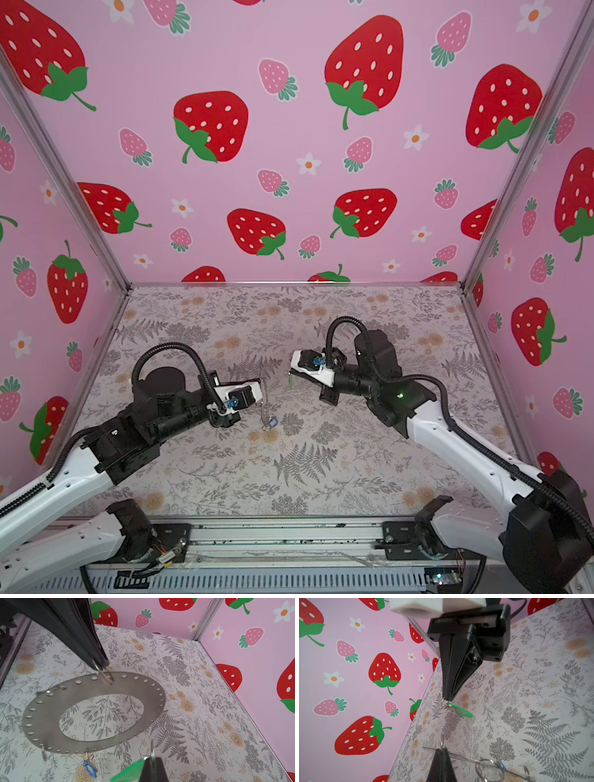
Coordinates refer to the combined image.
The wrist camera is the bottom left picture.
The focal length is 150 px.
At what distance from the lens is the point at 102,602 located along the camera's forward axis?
0.605 m

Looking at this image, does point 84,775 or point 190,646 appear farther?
point 190,646

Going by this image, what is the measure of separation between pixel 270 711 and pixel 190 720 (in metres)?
0.296

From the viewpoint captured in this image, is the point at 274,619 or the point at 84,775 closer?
the point at 84,775

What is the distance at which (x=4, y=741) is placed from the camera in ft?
0.964

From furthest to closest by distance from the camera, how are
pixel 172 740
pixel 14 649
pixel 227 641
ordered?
1. pixel 227 641
2. pixel 14 649
3. pixel 172 740

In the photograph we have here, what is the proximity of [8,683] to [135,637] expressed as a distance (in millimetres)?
427

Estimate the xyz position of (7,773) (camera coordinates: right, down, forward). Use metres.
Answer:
(-0.231, 0.129, 0.269)

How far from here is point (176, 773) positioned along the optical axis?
34.7cm

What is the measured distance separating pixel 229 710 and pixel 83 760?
47.2cm

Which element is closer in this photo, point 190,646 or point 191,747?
point 191,747

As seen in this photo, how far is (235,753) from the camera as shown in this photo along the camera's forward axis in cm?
42.3

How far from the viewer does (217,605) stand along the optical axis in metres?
0.685

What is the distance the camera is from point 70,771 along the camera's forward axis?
294 millimetres

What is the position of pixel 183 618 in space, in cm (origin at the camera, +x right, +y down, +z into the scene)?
(18.1, -33.4, 73.3)

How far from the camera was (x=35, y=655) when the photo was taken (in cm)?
42.7

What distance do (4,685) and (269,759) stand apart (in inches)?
28.49

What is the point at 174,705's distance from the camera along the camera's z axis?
46.5 cm

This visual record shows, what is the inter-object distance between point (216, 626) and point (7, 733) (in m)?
0.813

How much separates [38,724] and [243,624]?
716 millimetres

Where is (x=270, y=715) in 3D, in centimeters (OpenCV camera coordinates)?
(41.8, 7.9, 50.1)

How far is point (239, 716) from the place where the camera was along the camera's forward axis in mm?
521

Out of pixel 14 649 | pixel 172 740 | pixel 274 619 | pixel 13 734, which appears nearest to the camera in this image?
pixel 13 734
